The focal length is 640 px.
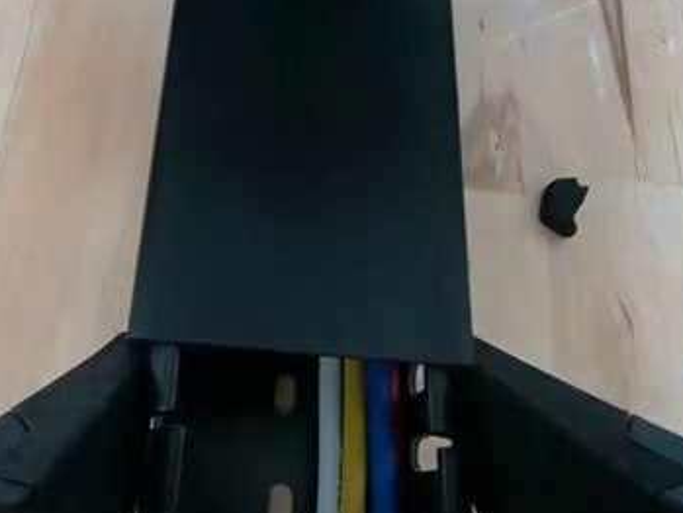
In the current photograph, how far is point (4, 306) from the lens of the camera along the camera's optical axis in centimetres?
13.0

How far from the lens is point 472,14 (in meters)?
0.184

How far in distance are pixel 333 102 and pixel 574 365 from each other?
0.286 feet

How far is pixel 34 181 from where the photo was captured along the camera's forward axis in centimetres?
14.2

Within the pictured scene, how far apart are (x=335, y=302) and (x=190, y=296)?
21 millimetres

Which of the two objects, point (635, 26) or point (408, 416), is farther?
point (635, 26)

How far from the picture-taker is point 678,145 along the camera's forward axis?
0.179m

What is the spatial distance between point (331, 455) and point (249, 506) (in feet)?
0.050

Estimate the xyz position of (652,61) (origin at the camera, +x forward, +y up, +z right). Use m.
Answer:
(0.189, 0.054, 0.085)

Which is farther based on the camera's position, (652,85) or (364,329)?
(652,85)

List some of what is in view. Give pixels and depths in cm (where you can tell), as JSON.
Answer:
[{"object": "cables", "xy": [351, 476]}, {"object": "flat black cover", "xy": [300, 134], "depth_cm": 10.0}]

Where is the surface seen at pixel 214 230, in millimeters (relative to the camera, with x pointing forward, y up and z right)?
(92, 4, -19)

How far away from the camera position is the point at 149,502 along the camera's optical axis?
85mm

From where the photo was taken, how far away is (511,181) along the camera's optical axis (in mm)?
166

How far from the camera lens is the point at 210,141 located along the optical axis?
9.7cm

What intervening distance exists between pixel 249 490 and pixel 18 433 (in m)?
0.043

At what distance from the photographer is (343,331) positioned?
9.1 cm

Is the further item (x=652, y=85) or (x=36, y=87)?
(x=652, y=85)
